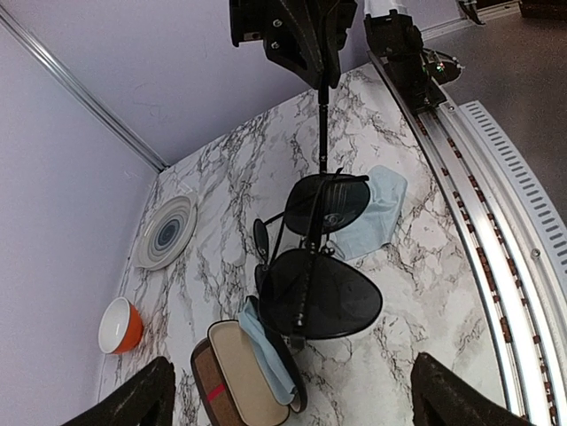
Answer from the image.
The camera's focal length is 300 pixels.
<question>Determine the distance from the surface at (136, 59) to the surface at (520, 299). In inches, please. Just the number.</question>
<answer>36.3</answer>
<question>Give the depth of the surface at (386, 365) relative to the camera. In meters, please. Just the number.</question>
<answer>0.280</answer>
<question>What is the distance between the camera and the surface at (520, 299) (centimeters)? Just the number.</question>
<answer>23.9</answer>
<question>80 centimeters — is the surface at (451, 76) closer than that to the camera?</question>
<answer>Yep.</answer>
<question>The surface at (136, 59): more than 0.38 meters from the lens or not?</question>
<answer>Yep.</answer>
